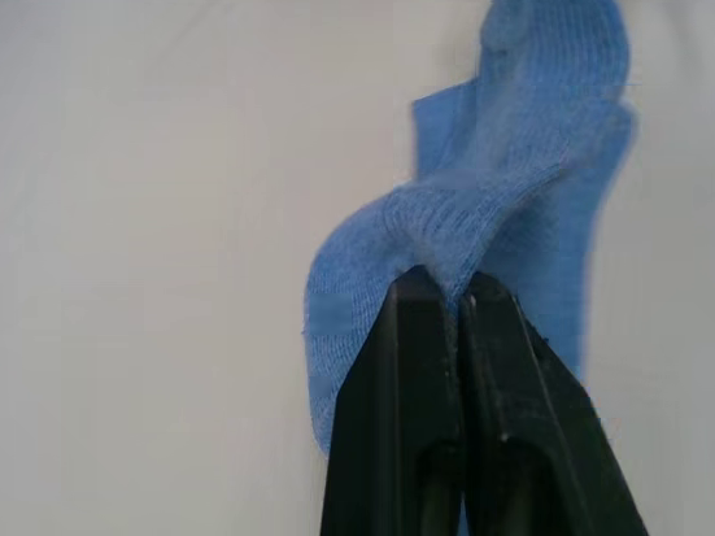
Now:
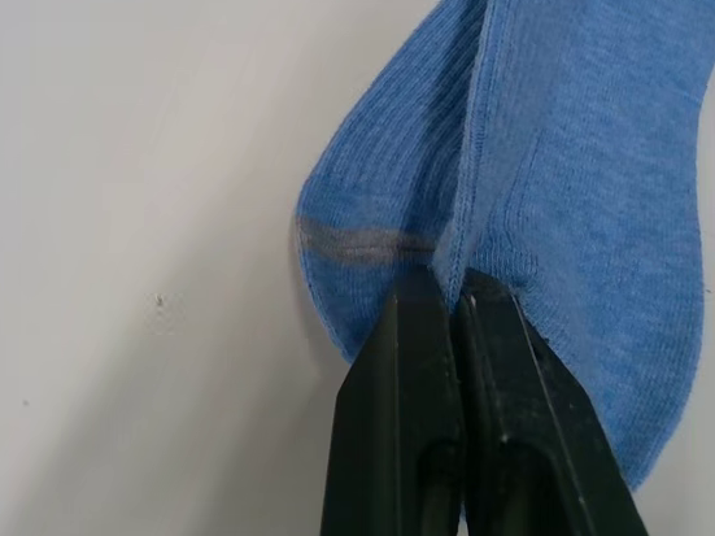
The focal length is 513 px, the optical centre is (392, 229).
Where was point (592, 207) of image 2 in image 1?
hidden
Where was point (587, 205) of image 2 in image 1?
hidden
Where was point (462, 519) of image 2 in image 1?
on the gripper
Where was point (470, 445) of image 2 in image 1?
on the gripper
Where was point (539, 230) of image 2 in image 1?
hidden
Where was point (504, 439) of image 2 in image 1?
on the gripper
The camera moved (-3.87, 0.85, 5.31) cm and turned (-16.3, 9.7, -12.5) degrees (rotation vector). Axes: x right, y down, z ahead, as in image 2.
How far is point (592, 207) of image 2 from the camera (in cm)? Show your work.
In image 1: hidden, so can't triangulate
Depth by eye ≈ 11.6 cm
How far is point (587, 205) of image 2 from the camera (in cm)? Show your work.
In image 1: hidden, so can't triangulate
Depth by eye ≈ 11.6 cm
